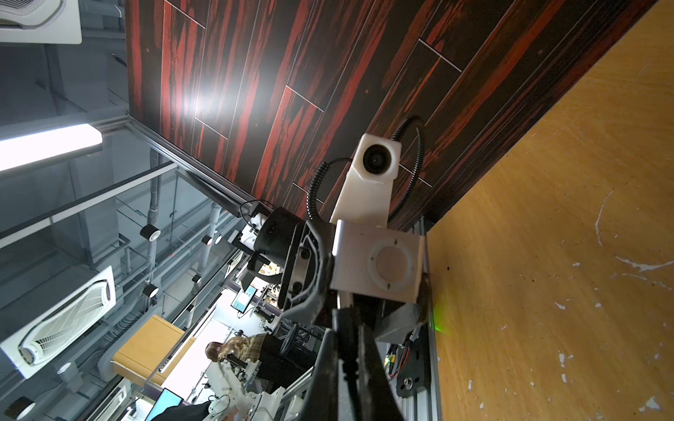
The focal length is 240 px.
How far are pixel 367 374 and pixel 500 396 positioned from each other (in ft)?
0.921

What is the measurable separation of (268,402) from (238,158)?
831mm

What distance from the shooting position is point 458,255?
1.453 feet

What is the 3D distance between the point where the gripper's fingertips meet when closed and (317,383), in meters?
0.030

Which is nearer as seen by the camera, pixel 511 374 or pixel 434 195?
pixel 511 374

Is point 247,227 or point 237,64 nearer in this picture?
point 247,227

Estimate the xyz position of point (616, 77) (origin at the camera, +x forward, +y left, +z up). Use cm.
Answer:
(33.1, -38.8, 17.3)

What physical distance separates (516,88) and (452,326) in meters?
0.462

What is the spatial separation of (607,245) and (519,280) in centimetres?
9.4

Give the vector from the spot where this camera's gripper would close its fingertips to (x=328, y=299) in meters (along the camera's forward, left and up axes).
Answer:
(0.013, 0.006, 0.012)

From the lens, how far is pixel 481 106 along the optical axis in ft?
1.700

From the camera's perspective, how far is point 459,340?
1.106 ft

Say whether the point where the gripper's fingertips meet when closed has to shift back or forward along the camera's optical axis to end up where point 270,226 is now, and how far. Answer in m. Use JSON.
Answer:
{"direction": "forward", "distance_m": 0.141}

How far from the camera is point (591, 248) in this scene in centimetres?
24.7

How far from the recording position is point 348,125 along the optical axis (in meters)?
0.603

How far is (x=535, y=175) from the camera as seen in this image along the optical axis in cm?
37.2

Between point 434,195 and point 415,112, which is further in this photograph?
point 434,195

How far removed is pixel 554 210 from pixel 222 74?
2.458 ft

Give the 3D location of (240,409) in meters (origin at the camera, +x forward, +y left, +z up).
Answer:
(0.872, 0.372, -0.694)

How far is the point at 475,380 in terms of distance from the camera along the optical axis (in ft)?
0.936

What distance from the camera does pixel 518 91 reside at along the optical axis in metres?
0.490

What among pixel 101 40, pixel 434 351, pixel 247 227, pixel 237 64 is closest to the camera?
pixel 434 351

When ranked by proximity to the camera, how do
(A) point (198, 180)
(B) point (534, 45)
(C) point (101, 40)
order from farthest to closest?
(C) point (101, 40) > (A) point (198, 180) > (B) point (534, 45)

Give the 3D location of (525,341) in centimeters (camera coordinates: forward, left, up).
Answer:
(25.6, -20.1, -13.6)

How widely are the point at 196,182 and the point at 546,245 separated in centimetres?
88.1

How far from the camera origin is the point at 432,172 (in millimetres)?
611

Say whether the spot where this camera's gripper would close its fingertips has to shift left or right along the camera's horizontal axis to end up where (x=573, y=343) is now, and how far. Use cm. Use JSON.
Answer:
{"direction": "right", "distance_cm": 21.4}
